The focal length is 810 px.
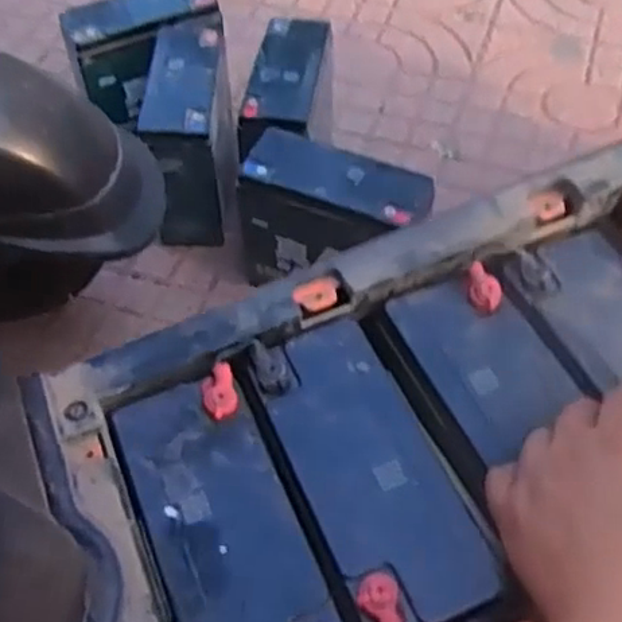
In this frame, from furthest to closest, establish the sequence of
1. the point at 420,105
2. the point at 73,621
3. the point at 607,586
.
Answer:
the point at 420,105 → the point at 73,621 → the point at 607,586

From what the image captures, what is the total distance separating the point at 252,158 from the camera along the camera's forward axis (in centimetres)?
76.5

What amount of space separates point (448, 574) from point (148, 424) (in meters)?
0.173

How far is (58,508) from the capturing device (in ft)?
1.287

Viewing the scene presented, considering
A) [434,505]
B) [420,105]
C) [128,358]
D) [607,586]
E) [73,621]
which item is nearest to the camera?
[607,586]

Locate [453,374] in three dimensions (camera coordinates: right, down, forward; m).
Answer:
(0.078, 0.035, 0.445)

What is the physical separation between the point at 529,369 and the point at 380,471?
0.340ft

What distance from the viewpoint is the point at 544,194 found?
505mm

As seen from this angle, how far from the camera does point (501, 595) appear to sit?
0.375 m

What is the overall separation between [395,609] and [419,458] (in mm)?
79

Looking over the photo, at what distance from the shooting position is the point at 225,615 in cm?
37.6

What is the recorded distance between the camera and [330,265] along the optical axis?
479mm

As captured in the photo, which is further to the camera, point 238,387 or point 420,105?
point 420,105

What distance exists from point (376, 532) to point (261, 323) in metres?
0.133

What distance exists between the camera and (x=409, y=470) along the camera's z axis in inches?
16.30

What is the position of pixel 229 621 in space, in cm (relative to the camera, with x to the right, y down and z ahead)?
(-3.7, 14.2, 37.4)

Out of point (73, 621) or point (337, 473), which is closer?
point (73, 621)

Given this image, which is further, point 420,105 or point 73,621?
point 420,105

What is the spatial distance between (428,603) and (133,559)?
0.457ft

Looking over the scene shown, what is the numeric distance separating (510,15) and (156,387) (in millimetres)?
921

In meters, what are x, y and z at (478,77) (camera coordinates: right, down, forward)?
(0.223, -0.310, 1.071)

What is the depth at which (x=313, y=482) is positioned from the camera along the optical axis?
1.362ft

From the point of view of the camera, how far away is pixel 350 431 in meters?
0.430
